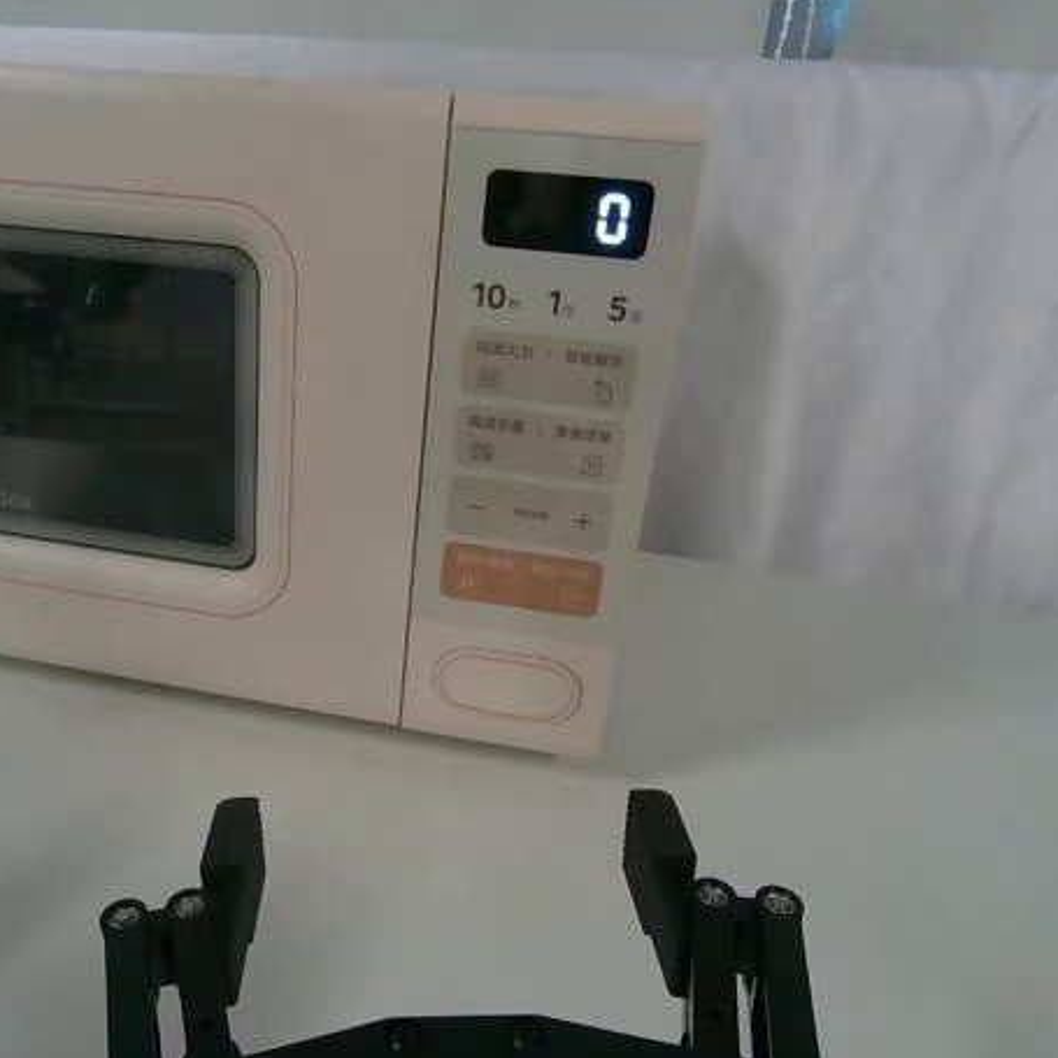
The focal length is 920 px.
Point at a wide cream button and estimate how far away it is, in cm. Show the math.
Position in the image: (510, 687)
Opposite edges: (433, 674), (580, 696)
Size in pixels = √((580 − 433)² + (696 − 674)²) = 149 px
Physical size ≈ 5.8 cm
Distance from the camera = focal length × physical size ÷ size in pixels = 920 × 5.8 ÷ 149 = 35.8 cm
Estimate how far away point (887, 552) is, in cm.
63.9
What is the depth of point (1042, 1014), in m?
0.287
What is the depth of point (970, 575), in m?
0.633
